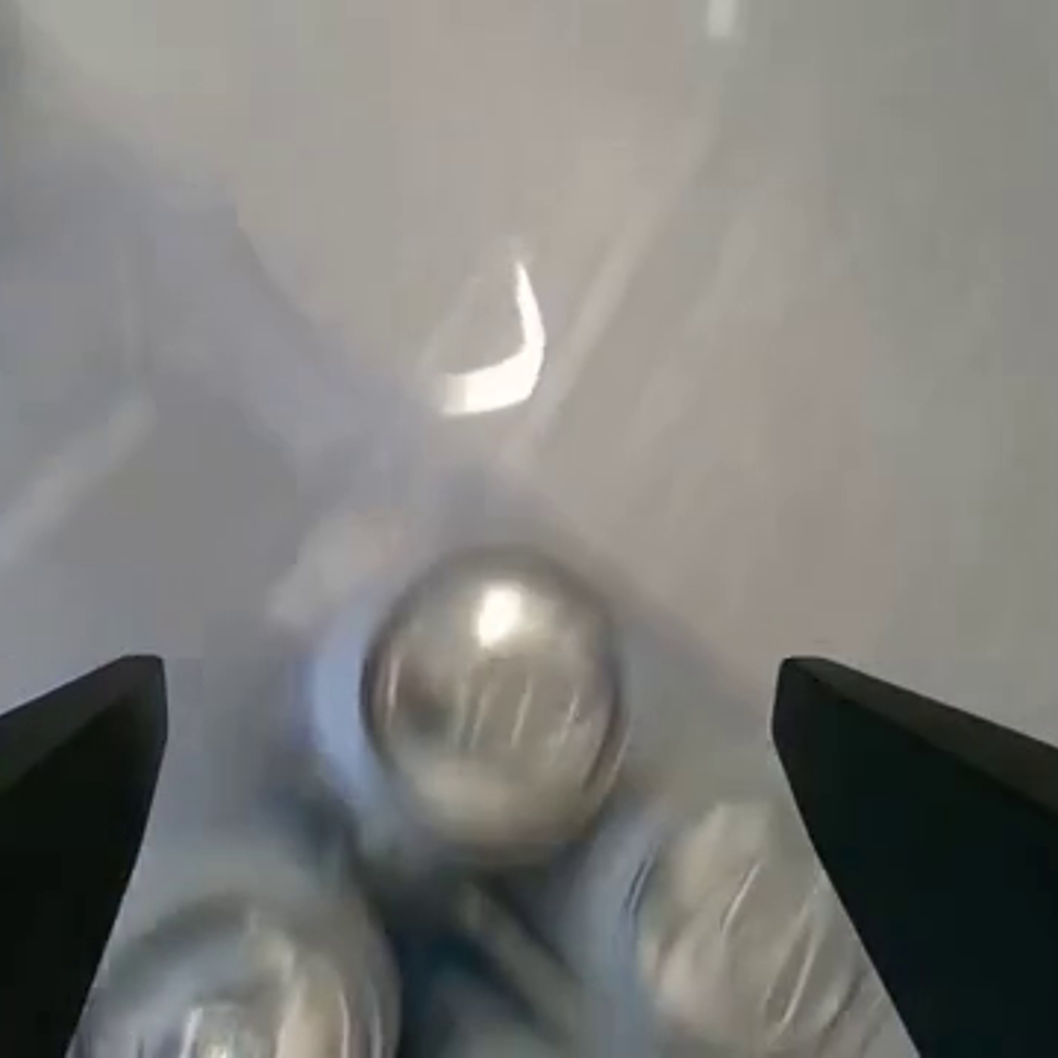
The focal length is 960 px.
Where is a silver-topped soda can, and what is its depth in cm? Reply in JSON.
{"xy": [465, 703], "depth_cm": 30.3}
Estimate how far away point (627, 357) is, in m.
0.32
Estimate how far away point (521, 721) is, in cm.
30.4
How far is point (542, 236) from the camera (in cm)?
32.2
